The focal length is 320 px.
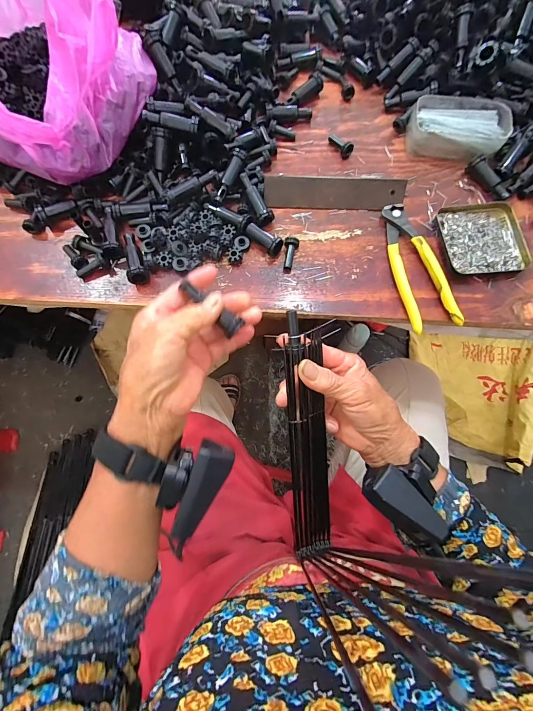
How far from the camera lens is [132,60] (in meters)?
0.39

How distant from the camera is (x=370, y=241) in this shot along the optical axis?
1.317ft

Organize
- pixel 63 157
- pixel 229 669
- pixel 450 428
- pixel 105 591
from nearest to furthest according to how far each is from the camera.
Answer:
1. pixel 229 669
2. pixel 105 591
3. pixel 63 157
4. pixel 450 428

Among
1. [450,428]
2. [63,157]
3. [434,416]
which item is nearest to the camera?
[63,157]

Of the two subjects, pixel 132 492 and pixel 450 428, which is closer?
pixel 132 492

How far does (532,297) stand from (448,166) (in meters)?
0.20

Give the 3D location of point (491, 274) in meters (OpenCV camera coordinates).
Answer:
(0.269, -0.096, 0.382)

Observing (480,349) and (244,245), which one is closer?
(244,245)

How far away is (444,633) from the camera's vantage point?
0.731ft

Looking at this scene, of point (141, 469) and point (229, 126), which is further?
point (229, 126)

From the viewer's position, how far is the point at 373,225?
1.341 ft

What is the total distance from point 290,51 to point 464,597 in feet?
2.30

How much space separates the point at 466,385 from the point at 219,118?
1.04 meters

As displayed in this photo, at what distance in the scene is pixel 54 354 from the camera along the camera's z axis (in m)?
1.05

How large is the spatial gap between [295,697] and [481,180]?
547 mm

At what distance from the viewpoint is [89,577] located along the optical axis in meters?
0.23

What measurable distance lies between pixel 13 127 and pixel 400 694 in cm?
55.8

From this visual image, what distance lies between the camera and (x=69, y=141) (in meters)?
0.35

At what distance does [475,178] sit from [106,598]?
0.59m

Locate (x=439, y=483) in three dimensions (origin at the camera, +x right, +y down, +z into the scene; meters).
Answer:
(0.162, 0.120, 0.300)

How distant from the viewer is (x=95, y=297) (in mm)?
386

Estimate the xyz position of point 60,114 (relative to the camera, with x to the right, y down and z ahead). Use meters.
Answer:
(-0.211, -0.247, 0.329)

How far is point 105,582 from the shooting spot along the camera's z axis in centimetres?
22.8
